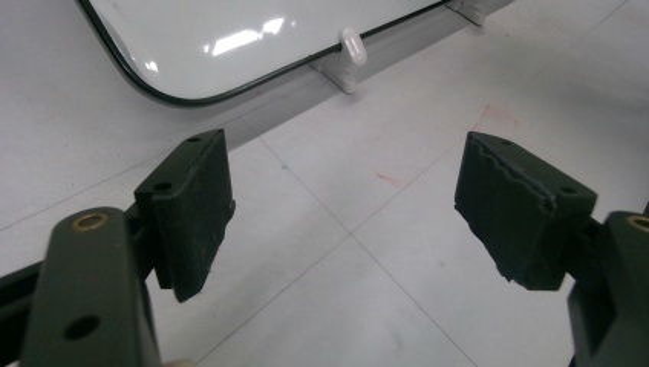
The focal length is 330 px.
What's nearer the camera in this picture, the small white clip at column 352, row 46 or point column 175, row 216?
point column 175, row 216

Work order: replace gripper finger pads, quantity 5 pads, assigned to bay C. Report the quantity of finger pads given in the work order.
The work order gives a quantity of 5 pads.

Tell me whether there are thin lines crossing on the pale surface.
Yes, there are.

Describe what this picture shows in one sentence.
Two dark gripper fingers with black pads are held apart over a pale surface marked with thin crossing lines, with a dark-edged, glossy white panel behind them.

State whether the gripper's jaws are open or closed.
The gripper's jaws are open.

